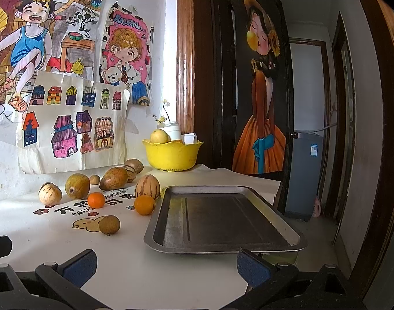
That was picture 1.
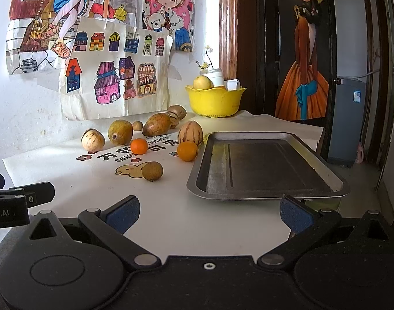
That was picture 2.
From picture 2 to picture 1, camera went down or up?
up

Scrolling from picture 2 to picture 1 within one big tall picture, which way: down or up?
up

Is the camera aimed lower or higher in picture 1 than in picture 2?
higher

